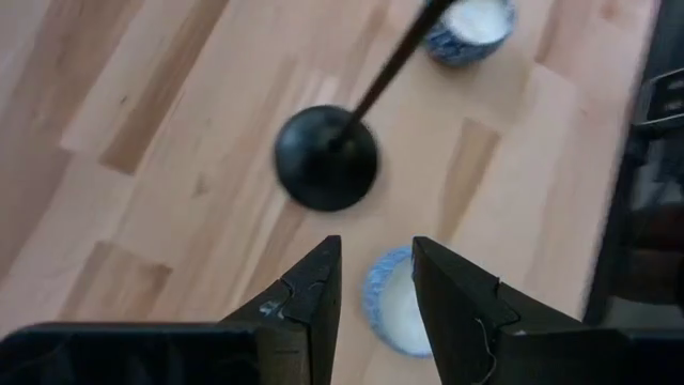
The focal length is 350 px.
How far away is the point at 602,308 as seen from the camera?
0.272m

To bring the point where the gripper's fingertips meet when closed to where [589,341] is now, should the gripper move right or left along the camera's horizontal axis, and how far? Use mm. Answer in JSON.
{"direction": "right", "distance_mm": 17}

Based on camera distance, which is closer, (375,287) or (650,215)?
(375,287)

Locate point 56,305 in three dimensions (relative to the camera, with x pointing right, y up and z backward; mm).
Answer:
(-162, -62, -193)

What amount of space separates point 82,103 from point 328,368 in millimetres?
221

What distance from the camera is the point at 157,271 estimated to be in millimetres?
206

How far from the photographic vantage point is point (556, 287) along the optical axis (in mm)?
267

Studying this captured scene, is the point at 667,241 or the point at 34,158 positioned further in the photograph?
the point at 667,241

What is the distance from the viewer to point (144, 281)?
20.4 centimetres

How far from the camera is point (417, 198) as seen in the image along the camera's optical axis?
0.249 meters

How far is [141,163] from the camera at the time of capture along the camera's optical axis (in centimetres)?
21.1

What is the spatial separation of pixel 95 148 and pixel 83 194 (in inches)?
1.11

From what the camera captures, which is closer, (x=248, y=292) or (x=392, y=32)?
(x=248, y=292)

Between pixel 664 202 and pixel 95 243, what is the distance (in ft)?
1.311

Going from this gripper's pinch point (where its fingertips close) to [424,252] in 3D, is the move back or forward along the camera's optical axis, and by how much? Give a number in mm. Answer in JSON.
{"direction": "back", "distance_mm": 19}

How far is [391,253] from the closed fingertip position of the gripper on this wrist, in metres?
0.107

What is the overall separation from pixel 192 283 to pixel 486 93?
9.96 inches

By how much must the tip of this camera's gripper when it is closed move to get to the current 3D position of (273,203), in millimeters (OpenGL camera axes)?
(-56, 14, -116)

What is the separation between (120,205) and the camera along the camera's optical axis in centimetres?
20.6

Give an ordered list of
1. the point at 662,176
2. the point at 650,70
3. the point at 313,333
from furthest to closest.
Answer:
the point at 650,70
the point at 662,176
the point at 313,333

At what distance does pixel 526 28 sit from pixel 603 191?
15.2 cm

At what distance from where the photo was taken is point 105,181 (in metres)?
0.205

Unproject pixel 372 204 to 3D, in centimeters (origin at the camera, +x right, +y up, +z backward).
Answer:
(2.0, -0.6, -24.1)

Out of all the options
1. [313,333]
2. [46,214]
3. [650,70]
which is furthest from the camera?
[650,70]

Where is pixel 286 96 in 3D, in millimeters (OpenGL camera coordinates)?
(-39, 67, -236)

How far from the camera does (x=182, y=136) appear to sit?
0.716ft

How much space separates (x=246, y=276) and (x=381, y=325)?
3.46 inches
